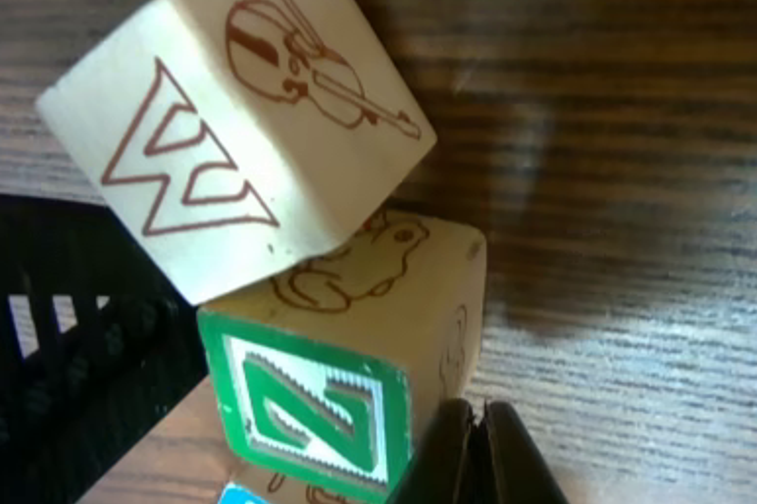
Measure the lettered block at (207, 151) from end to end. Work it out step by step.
Physical size: about 3.8 cm
Endpoints: (119, 217), (370, 29)
Apparent size = sqrt((370 - 119)^2 + (217 - 29)^2) = 314 px
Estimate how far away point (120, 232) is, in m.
0.079
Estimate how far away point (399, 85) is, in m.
0.086
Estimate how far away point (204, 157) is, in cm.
6.6
